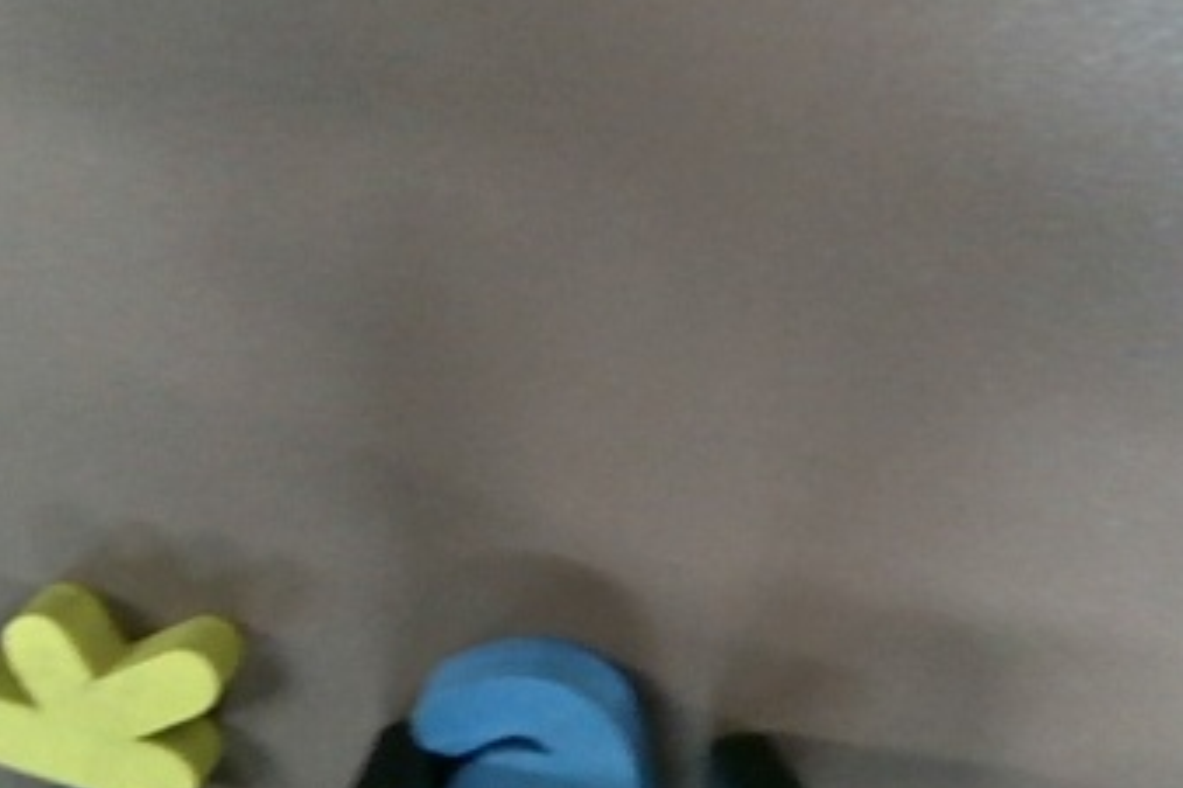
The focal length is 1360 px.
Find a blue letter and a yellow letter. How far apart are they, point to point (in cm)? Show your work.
Blue letter: pixel (547, 786), depth ≈ 14.2 cm
Yellow letter: pixel (85, 695), depth ≈ 14.9 cm
Offset in the image plane ≈ 5.2 cm
Depth offset = 14.9 − 14.2 = 0.7 cm
Total distance = √(offset in the image plane² + depth offset²) = √(5.2² + 0.7²) = 5.2 cm
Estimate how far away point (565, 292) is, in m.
0.137
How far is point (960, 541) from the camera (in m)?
0.141
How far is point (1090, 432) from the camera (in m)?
0.136
